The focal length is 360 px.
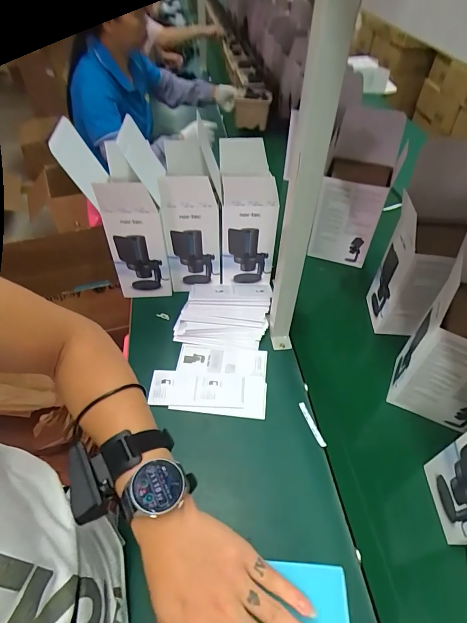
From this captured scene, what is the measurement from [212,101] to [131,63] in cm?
30.7

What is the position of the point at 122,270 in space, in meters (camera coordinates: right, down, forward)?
(-0.242, -0.089, 0.783)

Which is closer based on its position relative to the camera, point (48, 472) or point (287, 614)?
point (287, 614)

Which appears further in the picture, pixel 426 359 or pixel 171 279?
pixel 171 279

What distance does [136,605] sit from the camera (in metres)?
0.49

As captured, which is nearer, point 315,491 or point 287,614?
point 287,614

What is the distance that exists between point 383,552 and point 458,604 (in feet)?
0.43

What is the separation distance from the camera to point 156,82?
58.14 inches

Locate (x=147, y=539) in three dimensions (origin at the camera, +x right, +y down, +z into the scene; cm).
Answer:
(-7.1, 19.0, 30.0)

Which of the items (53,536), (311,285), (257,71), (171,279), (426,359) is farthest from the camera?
(257,71)

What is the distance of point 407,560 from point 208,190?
0.76 meters

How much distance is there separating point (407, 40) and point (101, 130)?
2.17 meters

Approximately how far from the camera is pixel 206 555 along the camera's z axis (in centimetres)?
29.2

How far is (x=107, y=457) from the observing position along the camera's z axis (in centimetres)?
34.4

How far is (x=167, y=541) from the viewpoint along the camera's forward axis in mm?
297

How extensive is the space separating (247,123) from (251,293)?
0.86m

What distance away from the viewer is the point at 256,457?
23.96 inches

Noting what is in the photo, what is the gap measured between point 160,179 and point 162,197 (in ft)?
0.12

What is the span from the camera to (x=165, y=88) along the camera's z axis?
146.3cm

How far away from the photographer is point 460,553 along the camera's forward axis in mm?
590

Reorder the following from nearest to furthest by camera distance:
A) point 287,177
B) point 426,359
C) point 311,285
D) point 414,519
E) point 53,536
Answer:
point 53,536 < point 426,359 < point 414,519 < point 311,285 < point 287,177

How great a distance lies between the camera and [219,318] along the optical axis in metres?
0.78

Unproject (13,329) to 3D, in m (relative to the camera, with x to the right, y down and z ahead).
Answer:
(-0.222, 0.018, 0.362)
